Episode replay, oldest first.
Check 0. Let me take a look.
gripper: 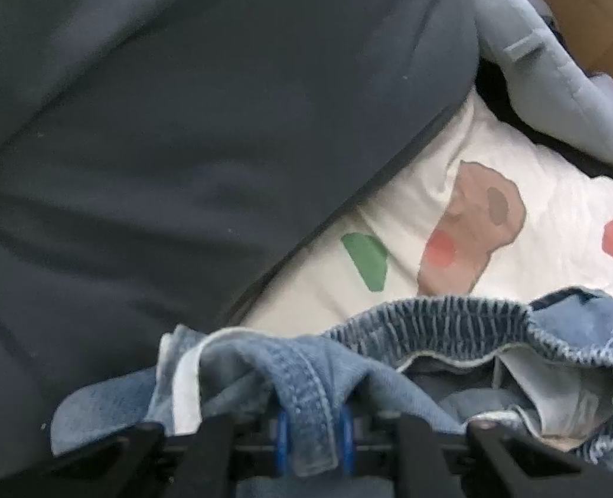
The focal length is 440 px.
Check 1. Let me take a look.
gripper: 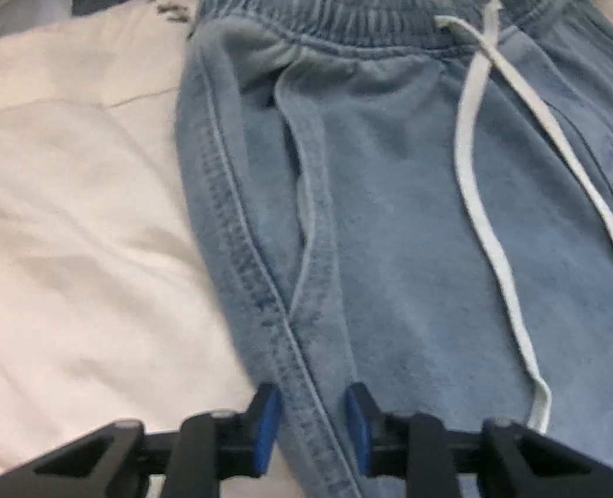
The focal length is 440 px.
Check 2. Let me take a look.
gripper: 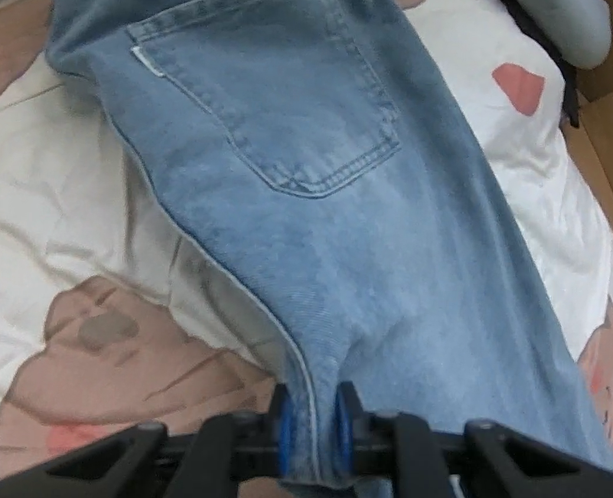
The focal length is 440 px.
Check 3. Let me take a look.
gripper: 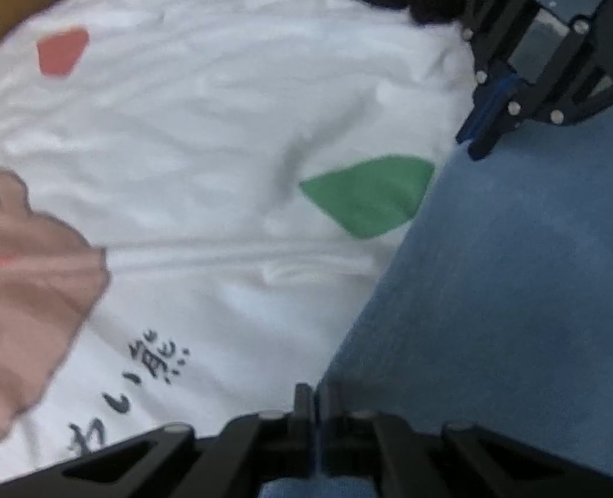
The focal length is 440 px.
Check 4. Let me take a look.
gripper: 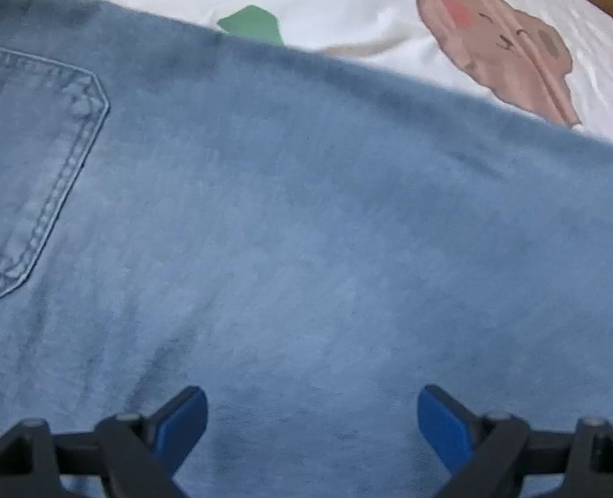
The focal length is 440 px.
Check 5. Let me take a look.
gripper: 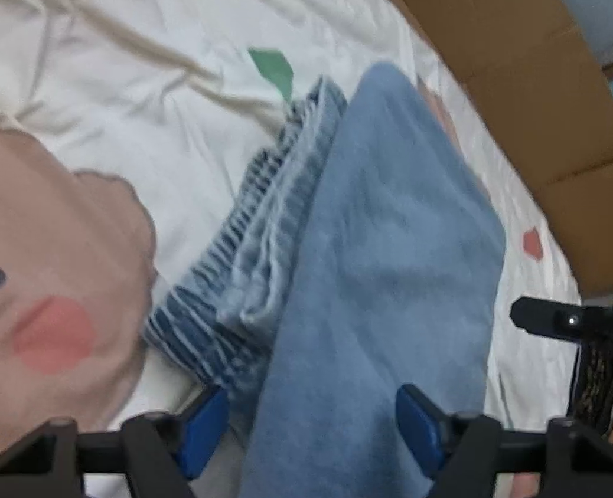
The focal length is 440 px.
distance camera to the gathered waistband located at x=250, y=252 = 176 millimetres.
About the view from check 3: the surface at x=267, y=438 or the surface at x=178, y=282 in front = The surface at x=267, y=438.
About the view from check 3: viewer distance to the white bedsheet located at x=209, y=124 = 245 millimetres.
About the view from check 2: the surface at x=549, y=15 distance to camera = 320 millimetres.
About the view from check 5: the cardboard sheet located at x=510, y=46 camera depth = 538 millimetres.
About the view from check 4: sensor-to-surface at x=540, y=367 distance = 220 millimetres.
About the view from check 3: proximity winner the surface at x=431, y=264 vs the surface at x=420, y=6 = The surface at x=431, y=264.
